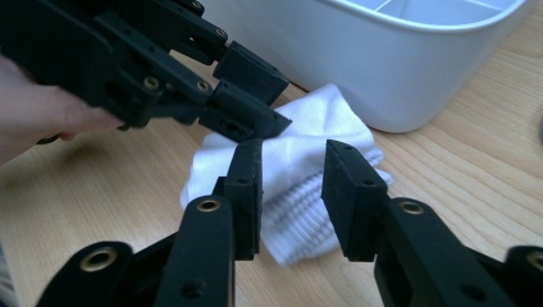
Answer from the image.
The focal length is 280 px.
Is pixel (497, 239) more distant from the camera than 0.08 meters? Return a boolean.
True
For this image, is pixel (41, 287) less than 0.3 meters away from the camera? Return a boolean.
True
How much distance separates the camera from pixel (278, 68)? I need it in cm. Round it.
21 centimeters.
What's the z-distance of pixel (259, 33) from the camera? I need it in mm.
202 millimeters.
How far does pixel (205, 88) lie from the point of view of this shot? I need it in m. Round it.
0.12 meters.
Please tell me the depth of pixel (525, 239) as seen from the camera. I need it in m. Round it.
0.14 meters.
